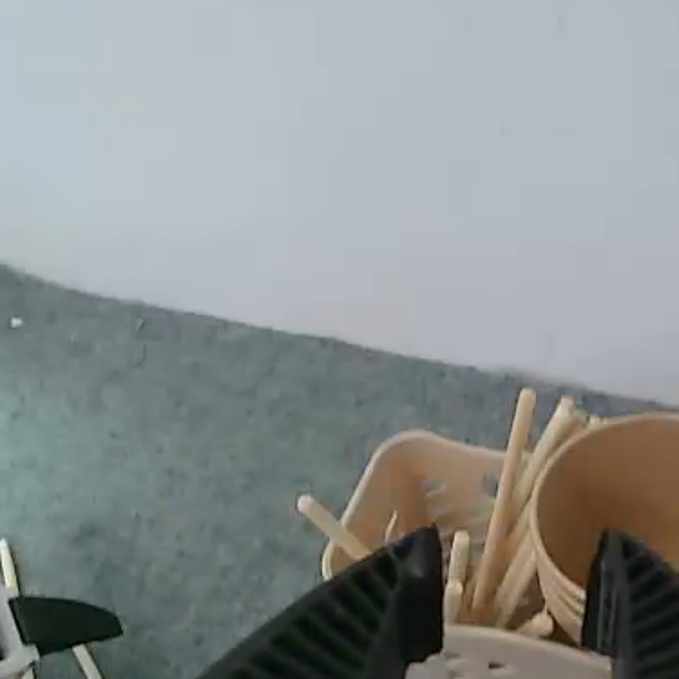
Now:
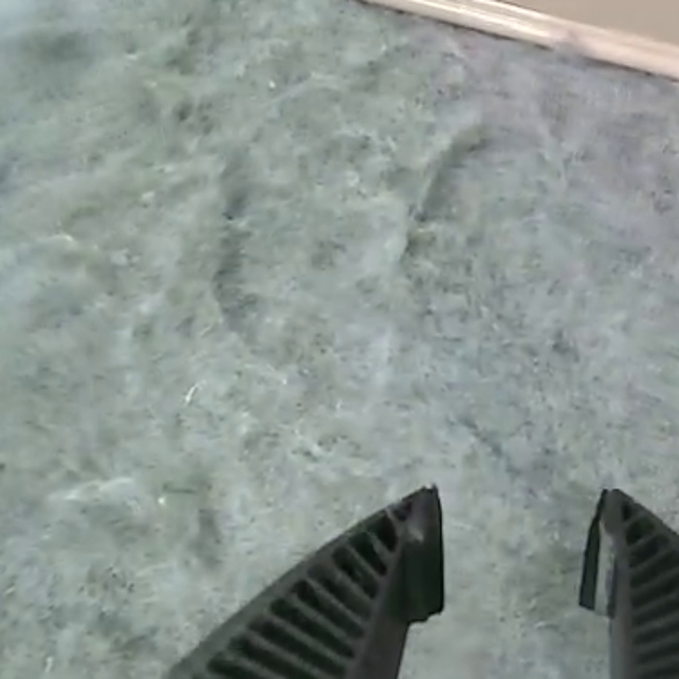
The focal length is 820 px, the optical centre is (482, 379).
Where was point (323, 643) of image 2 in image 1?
on the gripper
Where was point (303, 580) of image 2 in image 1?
on the gripper
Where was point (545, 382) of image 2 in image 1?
out of view
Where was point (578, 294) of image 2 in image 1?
out of view
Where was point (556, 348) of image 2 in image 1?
out of view
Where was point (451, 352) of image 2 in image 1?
out of view
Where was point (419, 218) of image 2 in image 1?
out of view
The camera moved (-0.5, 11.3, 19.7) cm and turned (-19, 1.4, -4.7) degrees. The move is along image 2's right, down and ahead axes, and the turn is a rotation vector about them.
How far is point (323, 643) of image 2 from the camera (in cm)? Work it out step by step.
Match in image 1: it moves with the camera, so can't triangulate
Depth ≈ 9.5 cm
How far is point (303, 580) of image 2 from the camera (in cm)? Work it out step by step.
Match in image 1: it moves with the camera, so can't triangulate
Depth ≈ 10.5 cm
